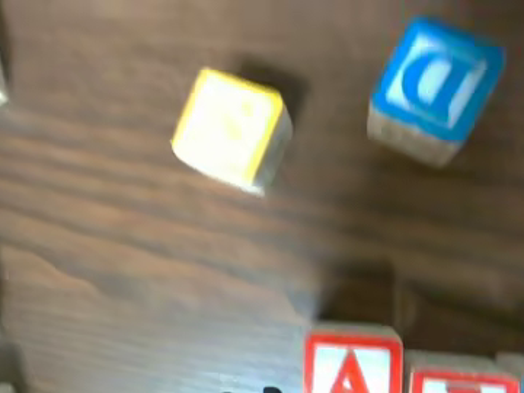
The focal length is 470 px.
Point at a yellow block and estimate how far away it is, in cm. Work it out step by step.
Position in the image: (230, 128)
Opposite edges: (182, 107), (284, 150)
Size in pixels = sqrt((284 - 182)^2 + (150 - 107)^2) = 111 px
Physical size ≈ 3.9 cm
Depth = focal length * physical size / size in pixels = 470 * 3.9 / 111 = 16.5 cm
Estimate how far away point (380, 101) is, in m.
0.14
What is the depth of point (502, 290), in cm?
16.3
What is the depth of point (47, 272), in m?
0.20
